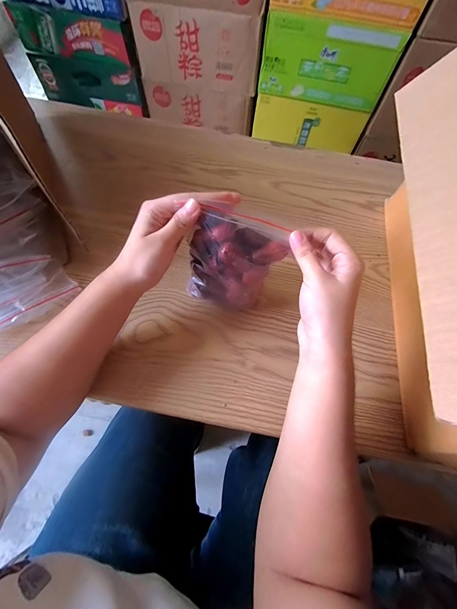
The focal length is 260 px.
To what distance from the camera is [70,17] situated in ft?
2.868

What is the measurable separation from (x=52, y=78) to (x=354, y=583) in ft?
5.332

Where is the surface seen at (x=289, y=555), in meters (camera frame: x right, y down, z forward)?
(0.053, 0.221, 0.233)

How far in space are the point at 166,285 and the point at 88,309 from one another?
147mm

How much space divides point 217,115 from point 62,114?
61.8 centimetres

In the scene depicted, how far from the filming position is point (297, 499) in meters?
0.241

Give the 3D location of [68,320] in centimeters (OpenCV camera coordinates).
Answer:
(-17.1, 1.7, 28.1)

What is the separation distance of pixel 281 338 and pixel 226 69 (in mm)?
990

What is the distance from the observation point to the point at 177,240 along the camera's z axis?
272mm

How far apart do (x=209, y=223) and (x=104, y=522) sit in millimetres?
462

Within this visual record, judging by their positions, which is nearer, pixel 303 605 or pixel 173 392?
pixel 303 605

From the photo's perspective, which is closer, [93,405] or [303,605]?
[303,605]

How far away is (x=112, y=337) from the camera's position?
0.306m

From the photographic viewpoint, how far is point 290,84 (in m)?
0.890

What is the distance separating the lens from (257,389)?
13.86 inches

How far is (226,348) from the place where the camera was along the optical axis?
0.372m

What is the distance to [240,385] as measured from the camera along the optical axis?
0.354 m

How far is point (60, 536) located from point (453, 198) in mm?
667

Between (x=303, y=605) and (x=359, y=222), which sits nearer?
(x=303, y=605)

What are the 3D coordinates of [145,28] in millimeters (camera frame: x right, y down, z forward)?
(-265, -878, 839)

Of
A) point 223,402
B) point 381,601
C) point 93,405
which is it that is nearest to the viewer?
point 223,402

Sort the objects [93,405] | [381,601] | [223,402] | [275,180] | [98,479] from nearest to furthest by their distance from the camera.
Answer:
[223,402] < [98,479] < [275,180] < [381,601] < [93,405]

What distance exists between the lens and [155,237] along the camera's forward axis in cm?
25.8
